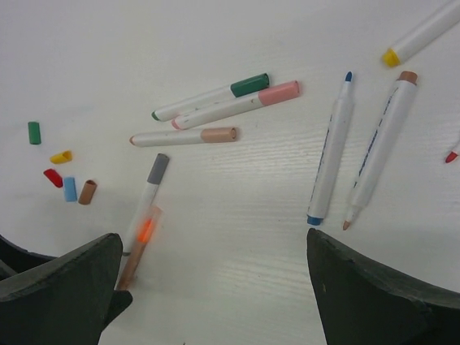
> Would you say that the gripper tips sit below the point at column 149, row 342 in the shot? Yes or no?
No
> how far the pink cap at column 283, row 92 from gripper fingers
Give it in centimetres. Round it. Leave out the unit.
15
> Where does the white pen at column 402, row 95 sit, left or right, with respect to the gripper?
right
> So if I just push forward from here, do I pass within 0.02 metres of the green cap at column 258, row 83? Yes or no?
No
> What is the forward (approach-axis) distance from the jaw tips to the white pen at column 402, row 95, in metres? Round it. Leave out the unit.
0.10
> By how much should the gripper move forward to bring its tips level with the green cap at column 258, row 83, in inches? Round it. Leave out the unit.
6
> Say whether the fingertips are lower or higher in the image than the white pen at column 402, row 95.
Lower
